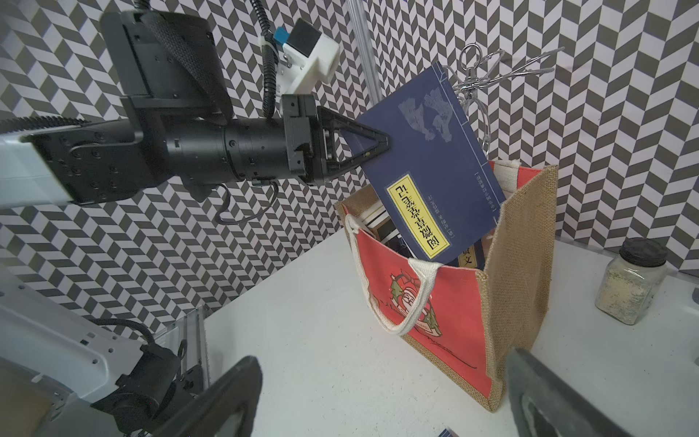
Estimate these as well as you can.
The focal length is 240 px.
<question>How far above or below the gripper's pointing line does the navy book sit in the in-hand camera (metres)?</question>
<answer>up 0.006 m</answer>
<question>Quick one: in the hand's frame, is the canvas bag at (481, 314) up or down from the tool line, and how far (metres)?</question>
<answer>down 0.083 m</answer>
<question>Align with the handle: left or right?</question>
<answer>right</answer>
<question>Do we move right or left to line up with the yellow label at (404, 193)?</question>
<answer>right</answer>
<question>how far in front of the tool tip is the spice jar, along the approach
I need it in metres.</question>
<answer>about 0.197 m</answer>
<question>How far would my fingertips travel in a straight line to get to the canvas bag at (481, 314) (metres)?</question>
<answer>about 0.174 m</answer>
